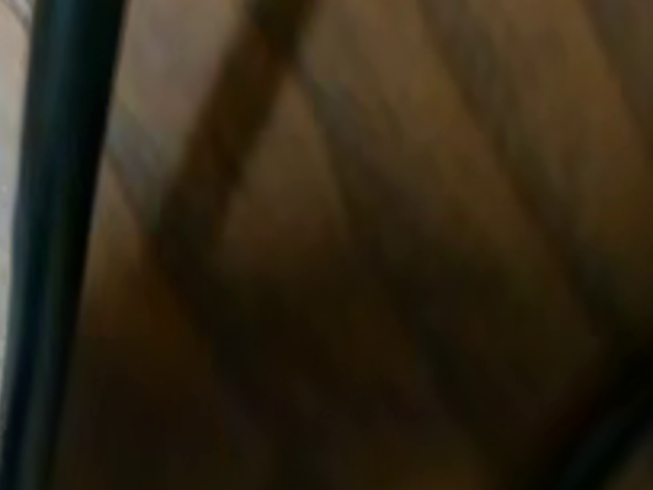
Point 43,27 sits 7.5 cm from the camera.
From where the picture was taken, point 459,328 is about 8.8 cm away.
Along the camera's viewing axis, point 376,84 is 8.0 cm out.
